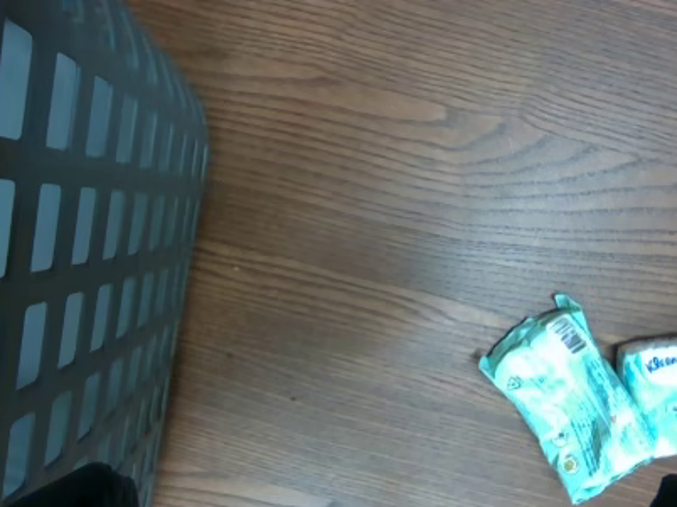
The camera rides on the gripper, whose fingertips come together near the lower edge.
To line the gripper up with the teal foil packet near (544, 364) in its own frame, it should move 10.2 cm right and 12.0 cm down.
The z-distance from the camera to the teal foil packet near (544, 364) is 35.7 cm.
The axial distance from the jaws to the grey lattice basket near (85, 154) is 10.6 cm.
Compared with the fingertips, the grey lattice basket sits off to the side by 9.6 cm left.
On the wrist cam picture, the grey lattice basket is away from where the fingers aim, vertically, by 3.9 cm up.
